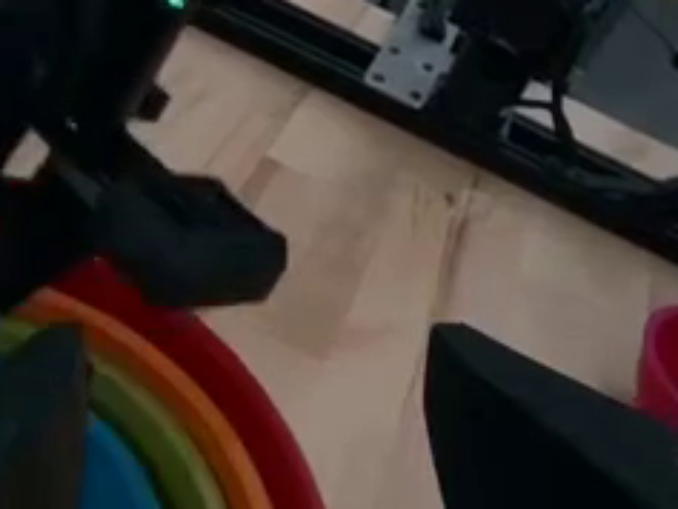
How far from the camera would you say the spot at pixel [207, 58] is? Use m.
0.693 meters

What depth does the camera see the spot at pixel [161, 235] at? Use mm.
222 millimeters

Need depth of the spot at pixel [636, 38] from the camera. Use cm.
351.8 centimeters

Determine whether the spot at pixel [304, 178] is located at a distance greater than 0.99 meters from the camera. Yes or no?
no

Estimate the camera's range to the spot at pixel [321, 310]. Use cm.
53.9 centimeters

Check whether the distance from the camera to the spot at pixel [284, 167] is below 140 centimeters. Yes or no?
yes

